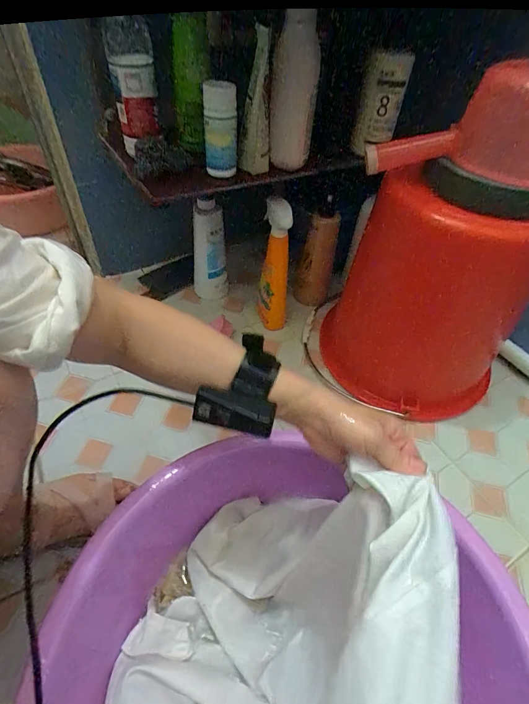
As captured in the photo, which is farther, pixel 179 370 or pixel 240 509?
pixel 240 509

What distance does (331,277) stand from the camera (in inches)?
33.09

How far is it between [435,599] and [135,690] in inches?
11.82

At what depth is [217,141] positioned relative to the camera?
55.7cm

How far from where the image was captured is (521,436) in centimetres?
67.9

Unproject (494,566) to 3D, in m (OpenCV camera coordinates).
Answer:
(0.233, 0.219, 0.374)

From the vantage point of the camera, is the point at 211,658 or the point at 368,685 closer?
the point at 368,685

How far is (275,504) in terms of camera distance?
50.3cm

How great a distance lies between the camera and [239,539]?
0.475 m

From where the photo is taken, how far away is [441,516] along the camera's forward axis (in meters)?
0.305

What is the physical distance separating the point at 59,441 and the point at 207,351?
0.469m

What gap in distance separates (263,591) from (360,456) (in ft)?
0.783

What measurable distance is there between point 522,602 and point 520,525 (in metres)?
0.275

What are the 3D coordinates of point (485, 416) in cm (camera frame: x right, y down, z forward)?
(42.0, 12.3, 69.9)

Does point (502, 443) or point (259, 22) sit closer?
point (259, 22)

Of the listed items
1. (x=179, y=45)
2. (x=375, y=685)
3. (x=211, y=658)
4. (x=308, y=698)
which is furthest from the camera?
(x=179, y=45)

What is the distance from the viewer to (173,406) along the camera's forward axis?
64.4 cm

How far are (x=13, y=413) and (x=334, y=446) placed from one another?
0.859 ft

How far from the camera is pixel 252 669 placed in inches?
16.17

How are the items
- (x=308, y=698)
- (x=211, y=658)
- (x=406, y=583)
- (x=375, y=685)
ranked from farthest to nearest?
(x=211, y=658), (x=308, y=698), (x=406, y=583), (x=375, y=685)

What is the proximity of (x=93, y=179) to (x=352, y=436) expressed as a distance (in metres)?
0.705

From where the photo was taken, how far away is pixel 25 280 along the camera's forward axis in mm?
236

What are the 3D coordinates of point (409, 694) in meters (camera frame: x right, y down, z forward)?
(0.092, 0.218, 0.234)
